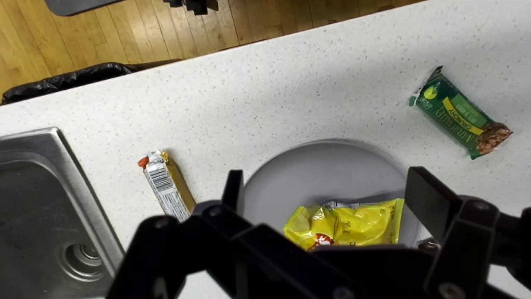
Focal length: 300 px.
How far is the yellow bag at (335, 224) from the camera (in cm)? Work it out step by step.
Real size ≈ 14.9 cm
Opposite edges: (283, 228), (400, 220)
Size in the image = √((400 - 283)² + (228 - 220)²) = 117 px
Depth = focal length · real size / size in the image = 300 · 14.9 / 117 = 38.2 cm
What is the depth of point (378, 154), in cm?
39.1
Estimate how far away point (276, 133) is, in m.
0.406
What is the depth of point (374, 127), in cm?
39.2
